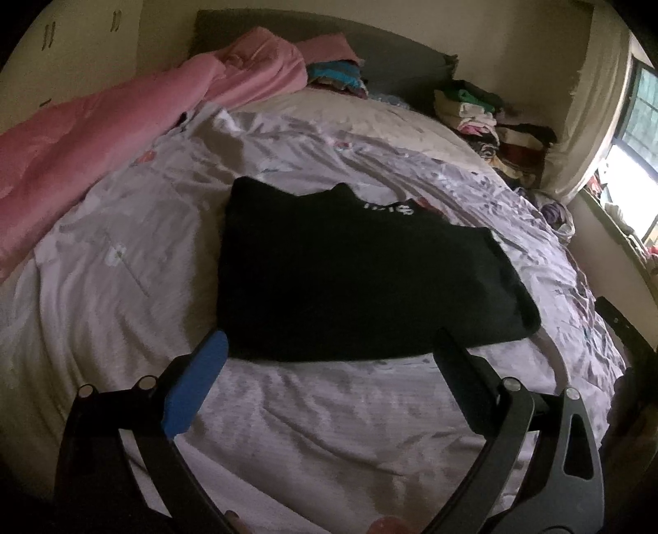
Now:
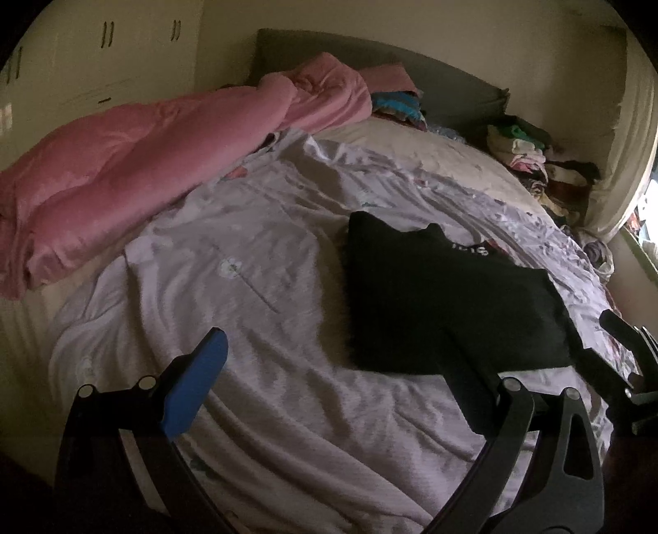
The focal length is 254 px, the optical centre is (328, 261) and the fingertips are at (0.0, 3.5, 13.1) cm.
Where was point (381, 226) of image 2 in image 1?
[267, 190]
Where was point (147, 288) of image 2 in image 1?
[47, 285]
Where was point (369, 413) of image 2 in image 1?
[228, 409]
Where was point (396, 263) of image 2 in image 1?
[282, 229]
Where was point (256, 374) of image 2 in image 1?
[121, 364]
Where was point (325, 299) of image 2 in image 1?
[197, 277]
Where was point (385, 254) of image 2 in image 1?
[270, 220]
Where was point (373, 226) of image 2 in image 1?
[257, 191]
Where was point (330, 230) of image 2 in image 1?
[215, 202]
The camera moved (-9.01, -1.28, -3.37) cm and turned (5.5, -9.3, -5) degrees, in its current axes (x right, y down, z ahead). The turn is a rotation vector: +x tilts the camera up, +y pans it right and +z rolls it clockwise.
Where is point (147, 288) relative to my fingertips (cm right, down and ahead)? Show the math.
Same point in image 1: (47, 285)
Lens distortion: too large to triangulate
Depth by eye: about 22.6 cm
Right of the camera: about -19.9 cm
Down from the camera: about 2.9 cm
From the fingertips = (right, down, depth) - fingertips = (-19.9, 2.9, 22.6) - (0.0, 3.5, 13.1) = (-19.9, -0.6, 9.5) cm
Is that point where the fingertips would close? no
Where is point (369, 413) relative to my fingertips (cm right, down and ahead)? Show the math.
Same point in image 1: (228, 409)
Lens distortion: too large to triangulate
Depth by eye: about 18.4 cm
Right of the camera: about 3.4 cm
Down from the camera: about 12.8 cm
From the fingertips = (right, down, depth) - fingertips = (3.4, 12.8, 18.4) - (0.0, 3.5, 13.1) = (3.4, 9.3, 5.3) cm
Is that point where the fingertips would close? no
